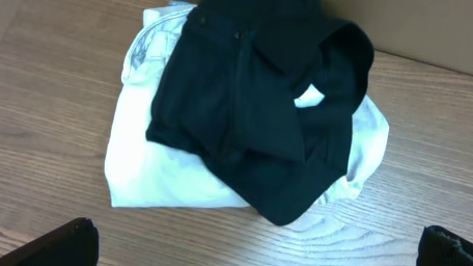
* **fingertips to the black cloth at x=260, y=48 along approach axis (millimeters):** 260
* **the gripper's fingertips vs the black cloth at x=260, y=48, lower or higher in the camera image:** lower
